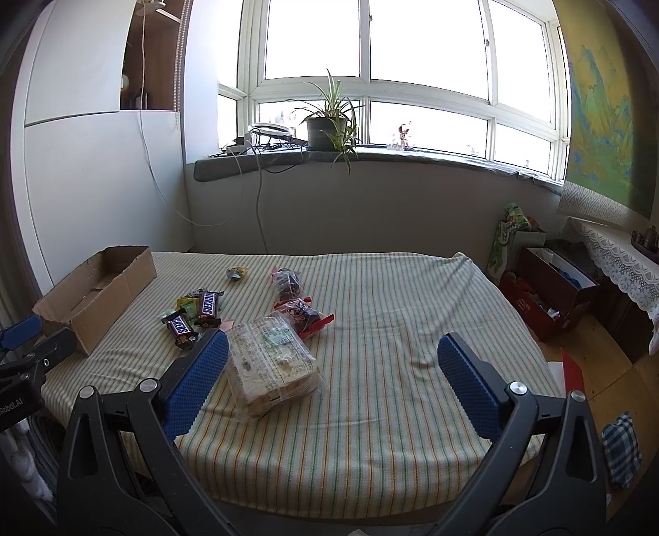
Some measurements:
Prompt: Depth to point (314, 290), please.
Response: Estimated at 39.6 cm.

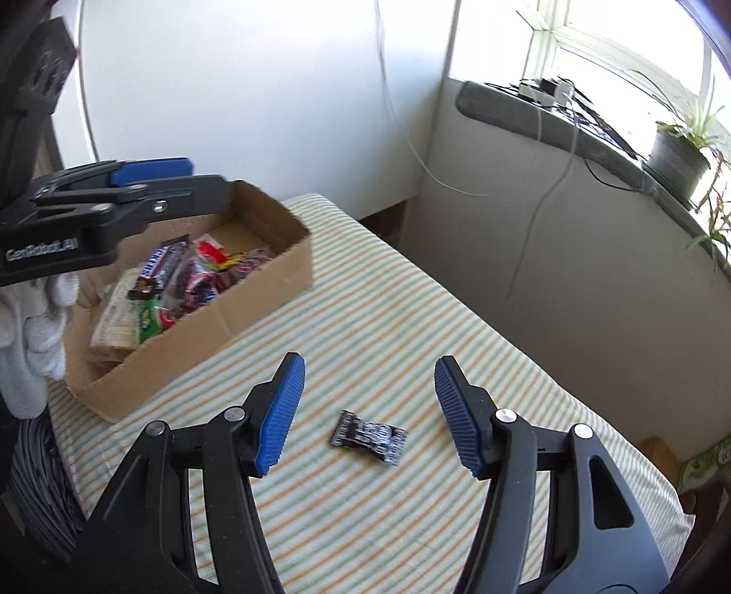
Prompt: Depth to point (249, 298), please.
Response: Estimated at 20.8 cm.

